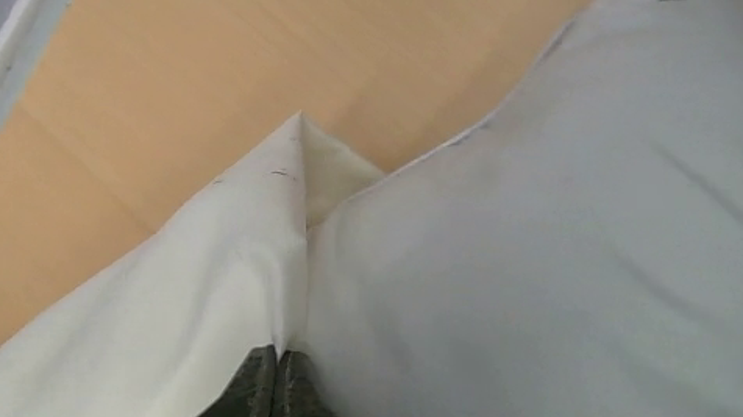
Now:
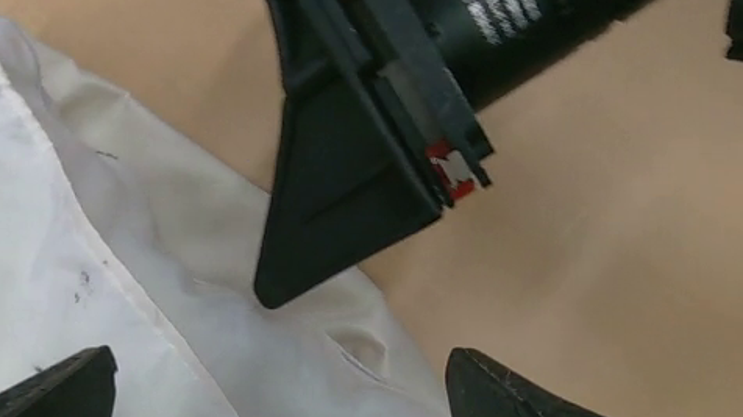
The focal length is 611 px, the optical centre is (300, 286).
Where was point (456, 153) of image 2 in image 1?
moved
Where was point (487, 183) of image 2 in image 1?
moved
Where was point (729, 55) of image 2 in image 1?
moved
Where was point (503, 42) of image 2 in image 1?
moved
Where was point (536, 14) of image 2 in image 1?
out of view
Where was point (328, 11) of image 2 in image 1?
moved
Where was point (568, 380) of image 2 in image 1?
out of view
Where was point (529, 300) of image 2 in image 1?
out of view
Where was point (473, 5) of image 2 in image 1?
out of view
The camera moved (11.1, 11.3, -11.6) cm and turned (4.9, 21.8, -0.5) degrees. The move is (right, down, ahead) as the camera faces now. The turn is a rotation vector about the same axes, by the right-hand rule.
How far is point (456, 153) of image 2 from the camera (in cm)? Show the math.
In image 1: it moved, so can't triangulate
Depth by eye ≈ 18.3 cm
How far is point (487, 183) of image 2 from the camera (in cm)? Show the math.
In image 1: it moved, so can't triangulate
Depth by eye ≈ 18.6 cm
